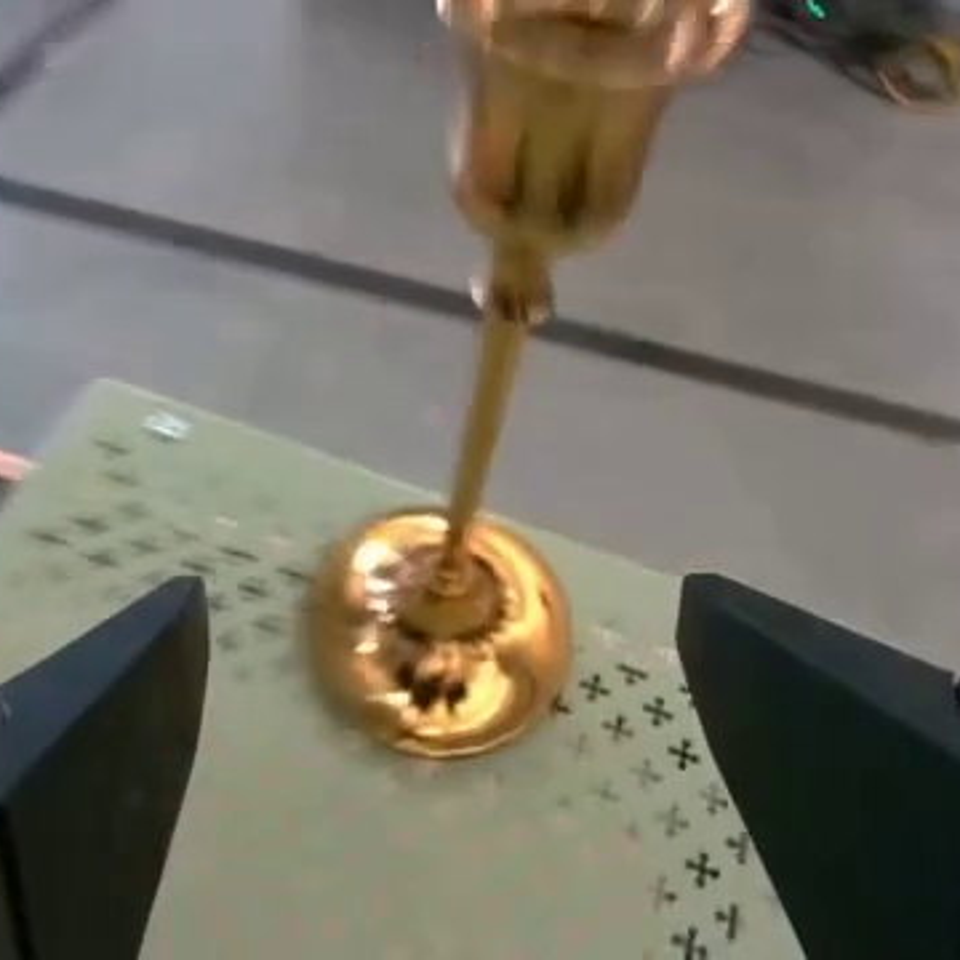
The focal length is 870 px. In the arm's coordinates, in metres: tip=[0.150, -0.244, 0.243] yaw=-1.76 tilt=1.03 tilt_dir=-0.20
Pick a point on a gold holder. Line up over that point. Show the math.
Gold holder: at (436, 617)
Where the gripper would land: (424, 847)
Offset right in the image ~ 0.003 m
Offset up in the image ~ 0.049 m
Image right, in the arm's axes = (cos(yaw), sin(yaw)) = (cos(-1.76), sin(-1.76)) = (-0.188, -0.982)
Image up, in the arm's axes = (-sin(yaw), cos(yaw)) = (0.982, -0.188)
Move = offset right * image right + offset up * image up = 0.003 * (-0.188, -0.982) + 0.049 * (0.982, -0.188) = (0.048, -0.012) m
New position = tip + move = (0.150, -0.244) + (0.048, -0.012) = (0.198, -0.256) m
Distance to move = sqrt(0.048**2 + (-0.012)**2) = 0.049 m
Lined up before moving (within 0.02 m)? 0.049 >= 0.02, so no
